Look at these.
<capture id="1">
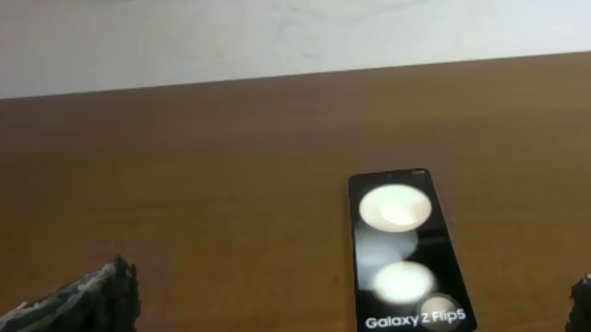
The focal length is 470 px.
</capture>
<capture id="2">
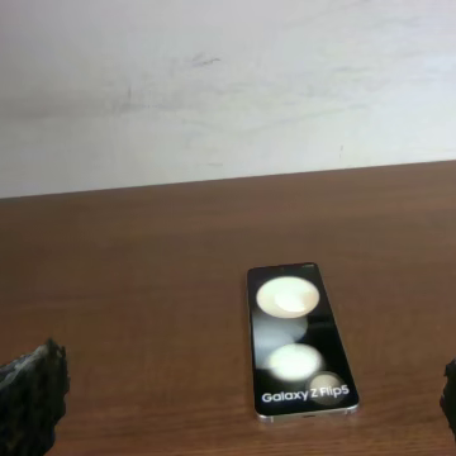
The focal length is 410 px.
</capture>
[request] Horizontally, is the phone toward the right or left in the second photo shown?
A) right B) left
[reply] A) right
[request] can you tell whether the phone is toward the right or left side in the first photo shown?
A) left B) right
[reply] B) right
